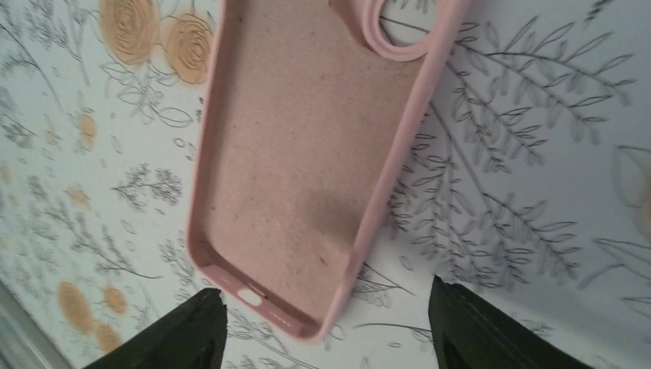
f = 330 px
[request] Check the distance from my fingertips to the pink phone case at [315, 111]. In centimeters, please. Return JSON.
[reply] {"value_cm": 6.4}
